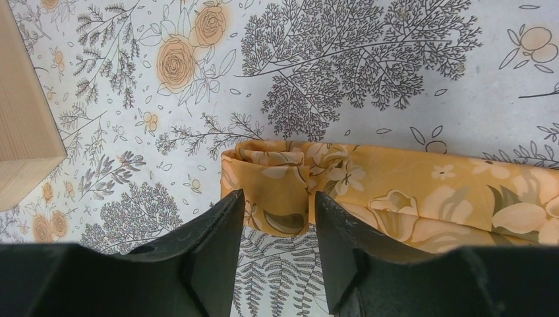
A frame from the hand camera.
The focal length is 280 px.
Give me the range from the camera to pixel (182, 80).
0.213 m
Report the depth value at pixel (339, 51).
0.161 m
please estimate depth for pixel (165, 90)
0.221 m
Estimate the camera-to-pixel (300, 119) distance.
0.175 m
